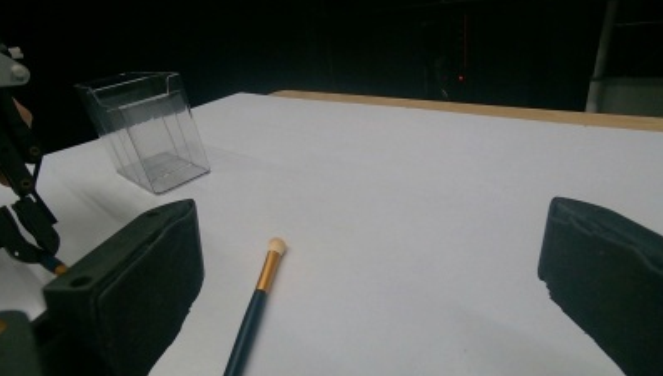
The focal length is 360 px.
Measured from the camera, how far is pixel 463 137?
0.36 m

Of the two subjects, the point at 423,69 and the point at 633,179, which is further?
the point at 423,69

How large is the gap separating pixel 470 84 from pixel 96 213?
197.3 cm

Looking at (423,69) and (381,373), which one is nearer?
(381,373)

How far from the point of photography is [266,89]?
1541mm

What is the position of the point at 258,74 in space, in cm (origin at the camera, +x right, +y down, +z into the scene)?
(-30.1, -46.6, 149.5)

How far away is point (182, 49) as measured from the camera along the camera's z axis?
124.2 cm

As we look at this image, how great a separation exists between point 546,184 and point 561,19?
152.7 cm

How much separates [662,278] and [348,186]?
249 millimetres

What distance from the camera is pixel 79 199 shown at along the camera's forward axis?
1.199 feet

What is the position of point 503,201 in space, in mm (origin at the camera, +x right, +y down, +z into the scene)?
(119, 9, 248)

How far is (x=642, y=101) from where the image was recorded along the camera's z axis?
1.32 metres

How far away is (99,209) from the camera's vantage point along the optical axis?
0.34 metres

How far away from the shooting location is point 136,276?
64 mm

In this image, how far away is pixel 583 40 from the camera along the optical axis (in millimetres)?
1367

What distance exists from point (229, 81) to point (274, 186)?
3.949ft

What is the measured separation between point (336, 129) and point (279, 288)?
271mm

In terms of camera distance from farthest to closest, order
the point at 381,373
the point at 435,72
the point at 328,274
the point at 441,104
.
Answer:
1. the point at 435,72
2. the point at 441,104
3. the point at 328,274
4. the point at 381,373

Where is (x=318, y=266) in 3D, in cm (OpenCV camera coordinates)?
(-0.8, 4.7, 21.8)

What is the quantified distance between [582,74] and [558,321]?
1.62m

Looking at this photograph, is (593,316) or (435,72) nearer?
(593,316)

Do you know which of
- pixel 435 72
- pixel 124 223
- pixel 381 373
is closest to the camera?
pixel 381 373

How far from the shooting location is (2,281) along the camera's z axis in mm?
253
